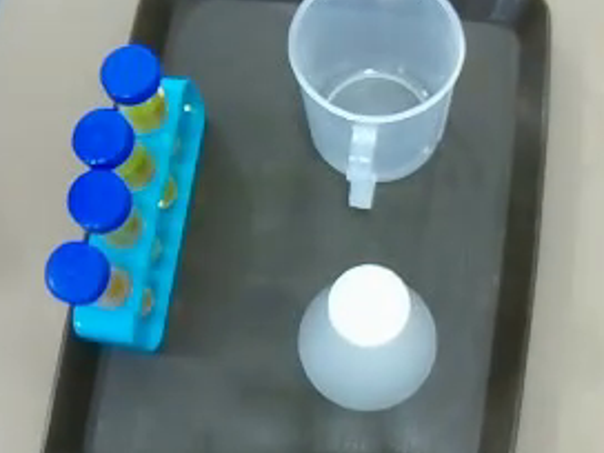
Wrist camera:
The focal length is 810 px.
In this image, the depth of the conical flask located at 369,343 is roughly 14in.
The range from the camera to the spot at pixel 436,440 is 19in.
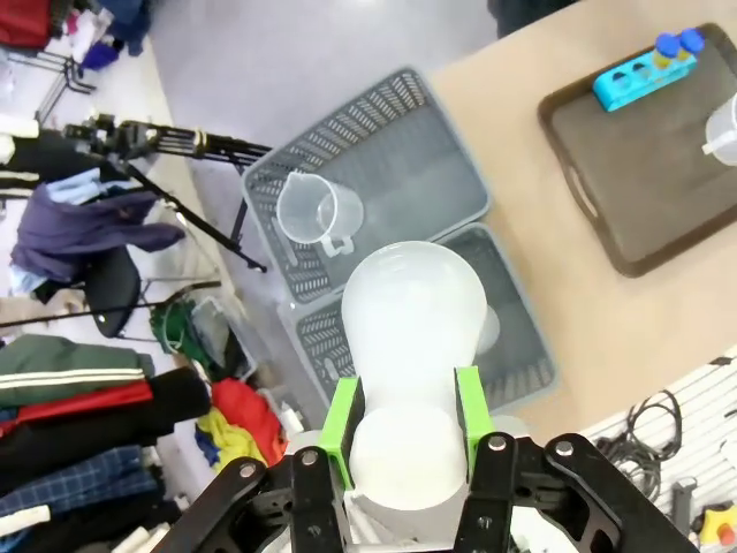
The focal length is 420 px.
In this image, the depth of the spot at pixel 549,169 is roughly 22in.
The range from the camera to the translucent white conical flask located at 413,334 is 7in.
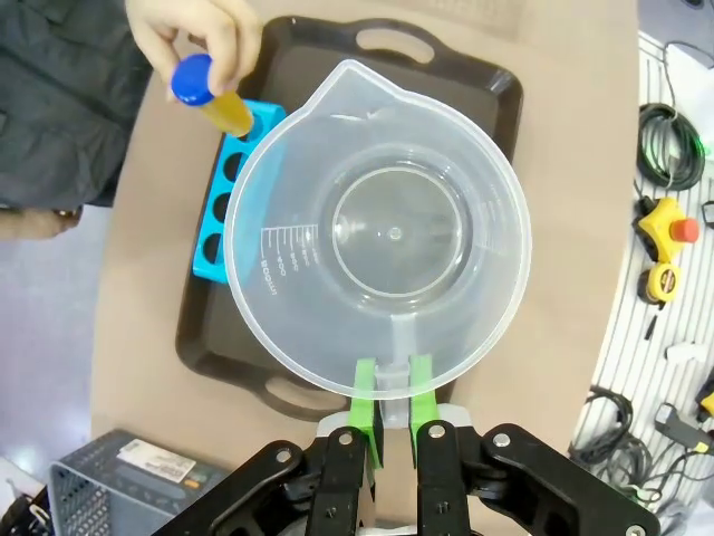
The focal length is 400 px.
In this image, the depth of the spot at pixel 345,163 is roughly 6in.
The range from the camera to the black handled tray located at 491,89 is 16in.
